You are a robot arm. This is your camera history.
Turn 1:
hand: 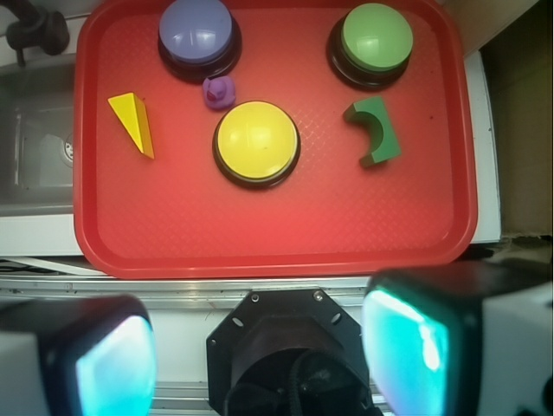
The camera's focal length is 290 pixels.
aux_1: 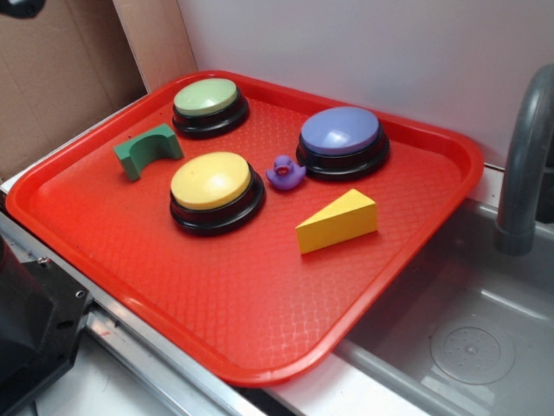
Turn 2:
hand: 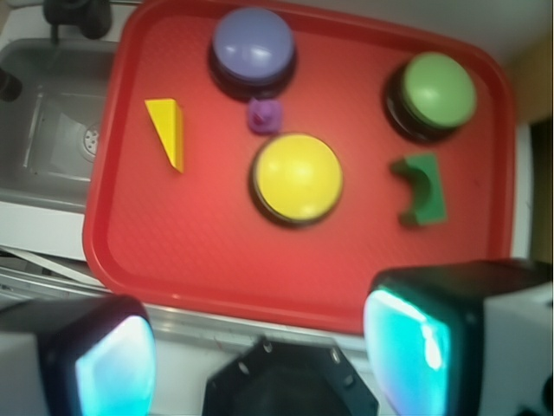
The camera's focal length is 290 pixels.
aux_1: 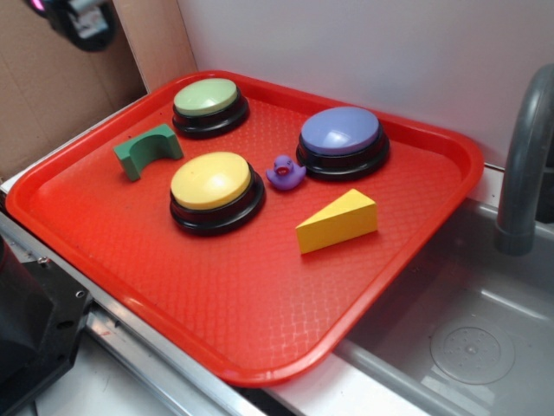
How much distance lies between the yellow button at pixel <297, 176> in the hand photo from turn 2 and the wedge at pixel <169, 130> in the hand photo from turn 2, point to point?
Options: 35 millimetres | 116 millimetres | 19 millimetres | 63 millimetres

116 millimetres

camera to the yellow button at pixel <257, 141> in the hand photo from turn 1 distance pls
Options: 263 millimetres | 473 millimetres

263 millimetres

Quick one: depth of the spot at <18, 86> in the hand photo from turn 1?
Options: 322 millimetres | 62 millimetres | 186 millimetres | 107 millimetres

322 millimetres

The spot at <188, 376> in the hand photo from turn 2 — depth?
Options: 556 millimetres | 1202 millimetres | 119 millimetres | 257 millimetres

257 millimetres

